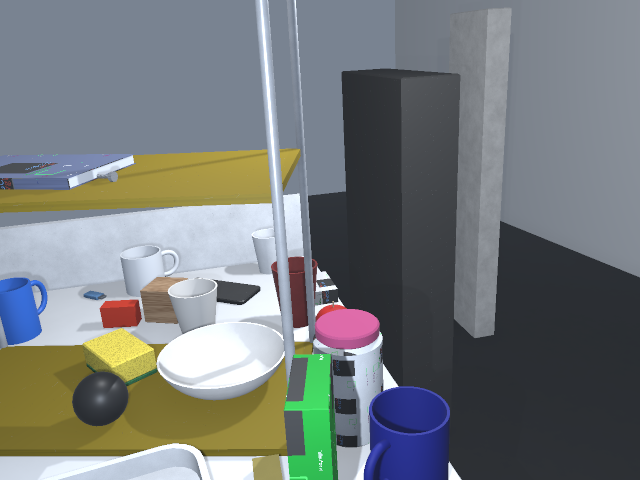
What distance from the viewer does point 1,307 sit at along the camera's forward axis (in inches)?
36.78

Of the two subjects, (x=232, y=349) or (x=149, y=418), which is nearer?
(x=149, y=418)

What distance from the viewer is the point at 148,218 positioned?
1.272 metres

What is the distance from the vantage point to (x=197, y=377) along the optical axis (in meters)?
0.805

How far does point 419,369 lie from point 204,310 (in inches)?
48.14

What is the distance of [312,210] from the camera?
5042 millimetres

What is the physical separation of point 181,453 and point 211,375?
172 millimetres

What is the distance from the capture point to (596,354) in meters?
2.568

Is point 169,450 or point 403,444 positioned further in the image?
point 169,450

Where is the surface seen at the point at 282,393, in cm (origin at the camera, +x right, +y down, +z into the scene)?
(-5.1, 20.8, 76.5)

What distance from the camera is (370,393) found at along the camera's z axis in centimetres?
64.6

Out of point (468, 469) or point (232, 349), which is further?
point (468, 469)

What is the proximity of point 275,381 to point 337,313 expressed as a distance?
0.180 meters

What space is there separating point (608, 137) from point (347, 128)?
1.983 m

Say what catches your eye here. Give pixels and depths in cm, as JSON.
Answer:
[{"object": "mug", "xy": [20, 309], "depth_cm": 94.8}, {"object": "cup", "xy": [194, 307], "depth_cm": 92.4}]

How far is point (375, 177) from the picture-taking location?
1982mm

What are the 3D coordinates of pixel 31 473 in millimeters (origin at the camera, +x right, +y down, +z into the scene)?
(-336, 272, 657)

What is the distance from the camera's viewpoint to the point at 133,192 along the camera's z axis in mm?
592
